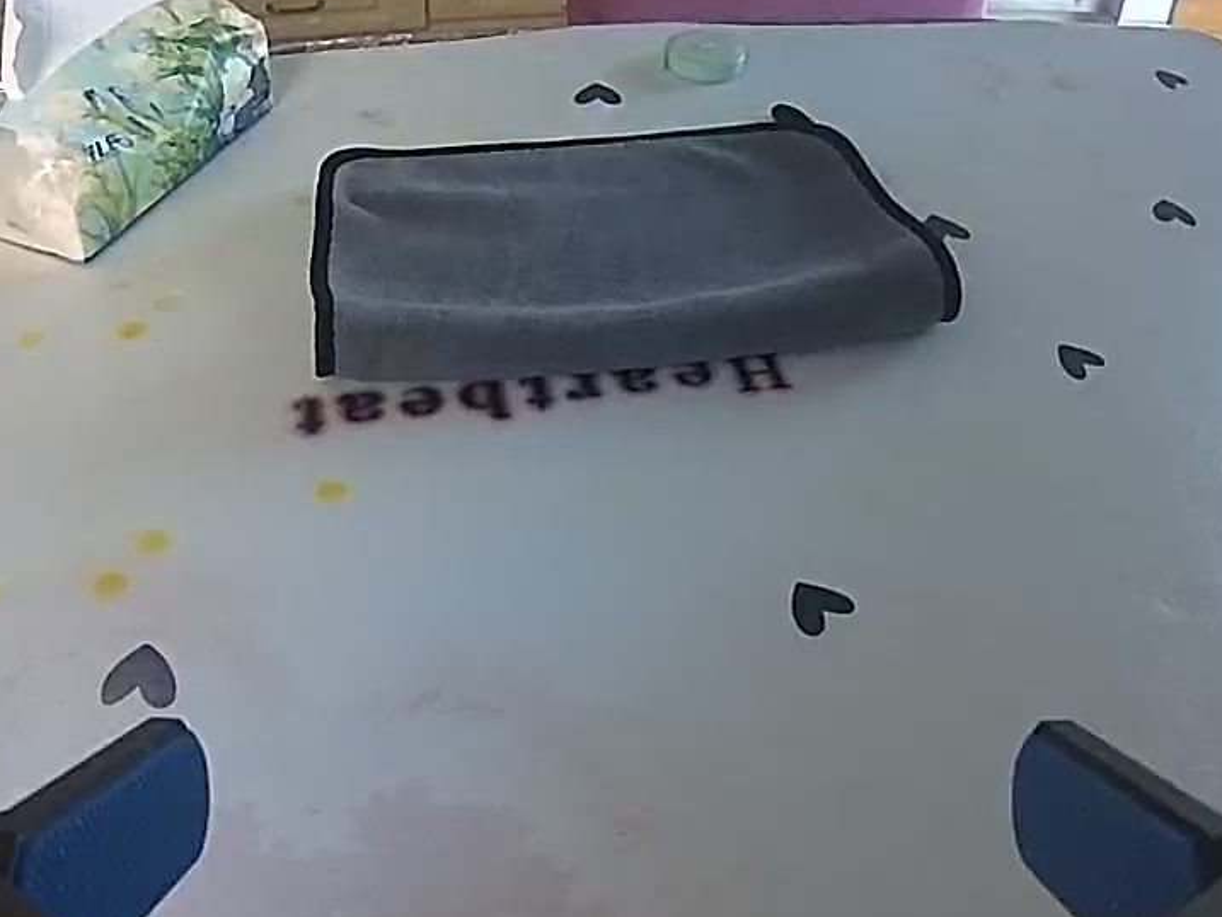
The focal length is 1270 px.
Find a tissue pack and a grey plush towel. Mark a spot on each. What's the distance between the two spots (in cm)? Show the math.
Tissue pack: pixel (106, 135), depth ≈ 58.5 cm
Grey plush towel: pixel (646, 251), depth ≈ 61.6 cm
Gap across the image ≈ 27.4 cm
Depth gap = 61.6 - 58.5 = 3.1 cm
Distance = √(gap across the image² + depth gap²) = √(27.4² + 3.1²) = 27.6 cm
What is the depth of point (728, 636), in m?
0.466
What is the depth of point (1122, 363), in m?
0.595
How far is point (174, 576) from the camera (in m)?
0.470
